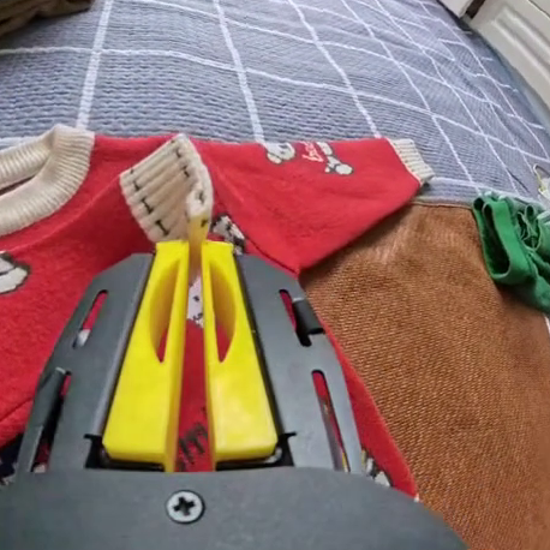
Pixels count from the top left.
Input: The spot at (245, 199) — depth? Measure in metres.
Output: 0.330m
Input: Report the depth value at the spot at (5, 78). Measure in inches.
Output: 11.2in
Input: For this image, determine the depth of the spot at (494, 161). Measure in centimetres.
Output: 69.0cm
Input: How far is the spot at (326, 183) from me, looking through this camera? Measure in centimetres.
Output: 40.1cm
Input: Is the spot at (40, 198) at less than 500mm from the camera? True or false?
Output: true
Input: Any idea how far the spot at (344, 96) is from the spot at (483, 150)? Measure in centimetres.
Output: 39.9cm
